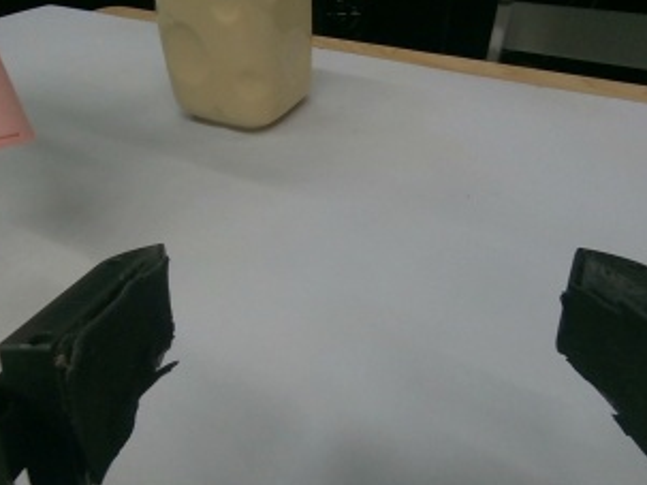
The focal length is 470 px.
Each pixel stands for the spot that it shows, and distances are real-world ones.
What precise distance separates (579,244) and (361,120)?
0.549ft

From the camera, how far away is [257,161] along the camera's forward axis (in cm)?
28.9

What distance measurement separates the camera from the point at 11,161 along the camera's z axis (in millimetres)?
291

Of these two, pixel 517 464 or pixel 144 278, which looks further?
pixel 517 464

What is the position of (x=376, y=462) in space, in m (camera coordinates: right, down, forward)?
(0.017, 0.070, 0.148)

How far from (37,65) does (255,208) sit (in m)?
0.32

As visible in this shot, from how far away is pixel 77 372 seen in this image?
0.06 m

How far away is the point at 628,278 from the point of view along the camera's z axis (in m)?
0.08

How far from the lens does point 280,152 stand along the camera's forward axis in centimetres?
29.6

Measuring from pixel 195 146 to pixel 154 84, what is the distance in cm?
12.1

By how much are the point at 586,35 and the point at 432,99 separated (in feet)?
4.66

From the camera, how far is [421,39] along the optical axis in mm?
1676

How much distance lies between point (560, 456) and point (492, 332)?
0.05 meters

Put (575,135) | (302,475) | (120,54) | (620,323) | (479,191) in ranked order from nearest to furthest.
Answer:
(620,323)
(302,475)
(479,191)
(575,135)
(120,54)

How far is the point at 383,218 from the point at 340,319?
0.07 meters

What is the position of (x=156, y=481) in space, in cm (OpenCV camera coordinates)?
(-5.2, 7.5, 14.3)

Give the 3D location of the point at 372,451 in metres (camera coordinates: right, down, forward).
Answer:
(0.016, 0.068, 0.150)

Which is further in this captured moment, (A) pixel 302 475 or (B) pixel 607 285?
(A) pixel 302 475

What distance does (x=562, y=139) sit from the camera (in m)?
0.31

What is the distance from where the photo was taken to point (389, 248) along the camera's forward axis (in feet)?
0.74

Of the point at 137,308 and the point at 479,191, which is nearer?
the point at 137,308

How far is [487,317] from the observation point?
192 millimetres

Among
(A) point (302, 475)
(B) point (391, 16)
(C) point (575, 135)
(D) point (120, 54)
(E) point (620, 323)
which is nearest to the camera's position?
(E) point (620, 323)
